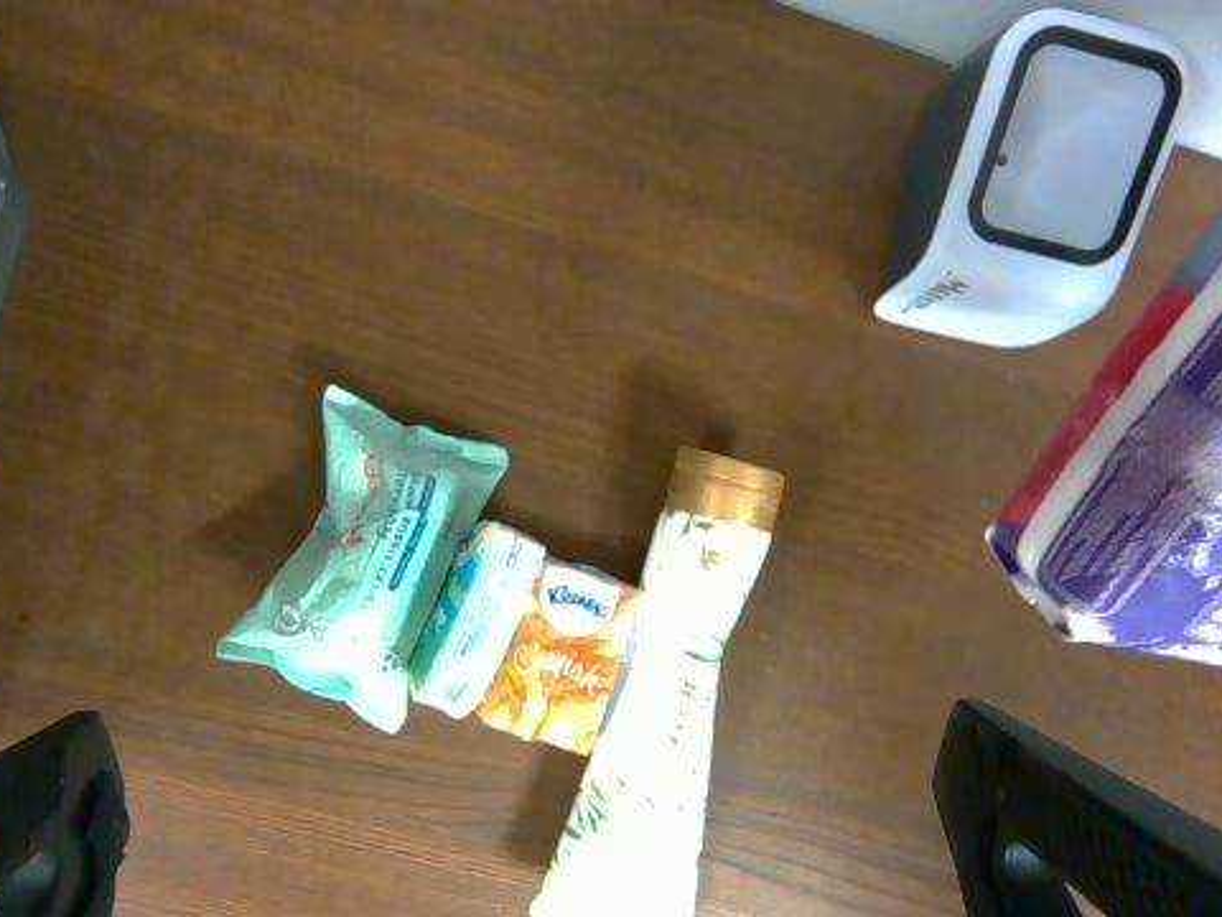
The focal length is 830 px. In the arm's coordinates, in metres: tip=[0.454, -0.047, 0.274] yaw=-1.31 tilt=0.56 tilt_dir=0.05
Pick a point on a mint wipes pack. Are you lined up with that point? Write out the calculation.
Mint wipes pack: at (332, 627)
Going straight down, the gripper lands at: (454, 599)
Gap right in the image ≈ -0.047 m
Gap up in the image ≈ -0.010 m
Image right, in the arm's axes = (cos(yaw), sin(yaw)) = (cos(-1.31), sin(-1.31)) = (0.258, -0.966)
Image up, in the arm's axes = (-sin(yaw), cos(yaw)) = (0.966, 0.258)
Move = gap right × image right + gap up × image up = -0.047 × (0.258, -0.966) + (-0.010) × (0.966, 0.258) = (-0.022, 0.043) m
New position = tip + move = (0.454, -0.047) + (-0.022, 0.043) = (0.432, -0.004) m
Distance to move = √((-0.022)² + 0.043²) = 0.048 m
Lined up (within 0.02 m)? 0.048 ≥ 0.02, so no
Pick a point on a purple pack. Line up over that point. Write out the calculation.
Purple pack: at (1169, 533)
Going straight down, the gripper lands at: (454, 599)
Gap right in the image ≈ 0.169 m
Gap up in the image ≈ 0.027 m
Image right, in the arm's axes = (cos(yaw), sin(yaw)) = (cos(-1.31), sin(-1.31)) = (0.258, -0.966)
Image up, in the arm's axes = (-sin(yaw), cos(yaw)) = (0.966, 0.258)
Move = gap right × image right + gap up × image up = 0.169 × (0.258, -0.966) + 0.027 × (0.966, 0.258) = (0.070, -0.156) m
New position = tip + move = (0.454, -0.047) + (0.070, -0.156) = (0.524, -0.203) m
Distance to move = √(0.070² + (-0.156)²) = 0.171 m
Lined up to begin with (within 0.02 m)? 0.171 ≥ 0.02, so no
